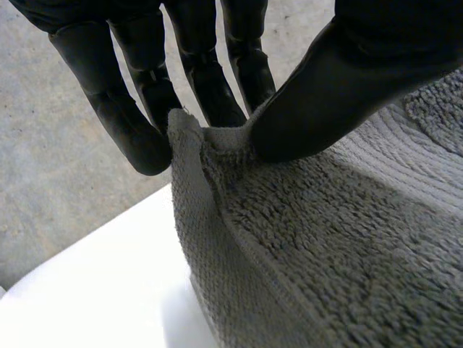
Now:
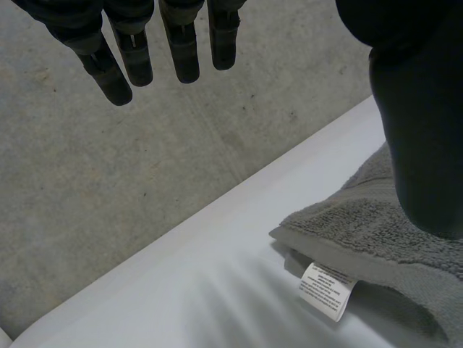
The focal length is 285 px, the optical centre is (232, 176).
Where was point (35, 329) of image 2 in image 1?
[32, 278]
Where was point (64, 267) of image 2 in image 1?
[64, 209]
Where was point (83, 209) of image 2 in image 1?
[85, 140]
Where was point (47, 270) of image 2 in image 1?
[43, 211]
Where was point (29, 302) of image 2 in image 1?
[23, 248]
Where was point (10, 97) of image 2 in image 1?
out of view
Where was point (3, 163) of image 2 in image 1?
out of view
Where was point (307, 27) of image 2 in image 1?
out of view
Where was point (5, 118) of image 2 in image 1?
out of view
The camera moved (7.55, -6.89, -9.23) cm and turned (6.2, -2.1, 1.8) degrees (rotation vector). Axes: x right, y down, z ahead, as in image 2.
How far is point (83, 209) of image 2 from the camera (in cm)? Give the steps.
In image 1: (85, 140)
Lens distortion: small
With the camera's turn undone = (85, 140) rotated by (-6.2, 2.1, -1.8) degrees = (98, 176)
Parallax in y = 176 − 209 = -33 px
Pixels from centre = 176 − 176 = 0 px
Depth = (focal length × move down − pixels from centre × move ahead) / parallax = (285 × (-6.89) − 0 × (-9.23)) / (-33) = (-1963.65 − 0) / (-33) = -1963.65 / (-33) = 59.5 cm
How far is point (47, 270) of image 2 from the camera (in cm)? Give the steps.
In image 1: (43, 211)
Lens distortion: small
With the camera's turn undone = (43, 211) rotated by (-6.2, 2.1, -1.8) degrees = (56, 247)
Parallax in y = 247 − 270 = -23 px
Pixels from centre = 247 − 176 = 71 px
Depth = (focal length × move down − pixels from centre × move ahead) / parallax = (285 × (-6.89) − 71 × (-9.23)) / (-23) = (-1963.65 − (-655.33)) / (-23) = -1308.32 / (-23) = 56.9 cm
